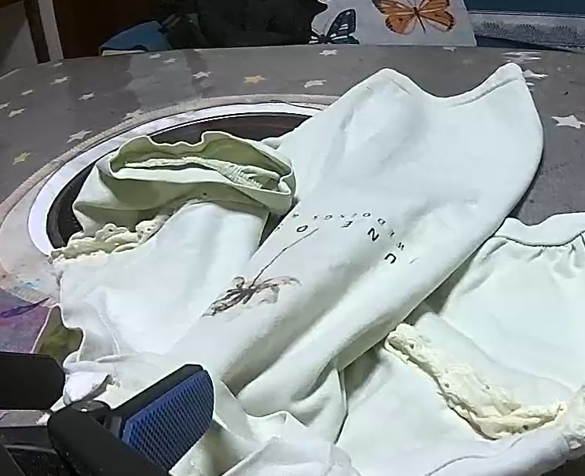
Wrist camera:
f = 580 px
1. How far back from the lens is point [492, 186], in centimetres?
32.8 cm
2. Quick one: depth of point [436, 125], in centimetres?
40.5 cm
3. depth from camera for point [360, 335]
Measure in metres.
0.218 m
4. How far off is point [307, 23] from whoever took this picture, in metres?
1.655 m
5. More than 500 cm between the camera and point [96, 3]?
nope
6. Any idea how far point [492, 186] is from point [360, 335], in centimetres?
15.8 cm
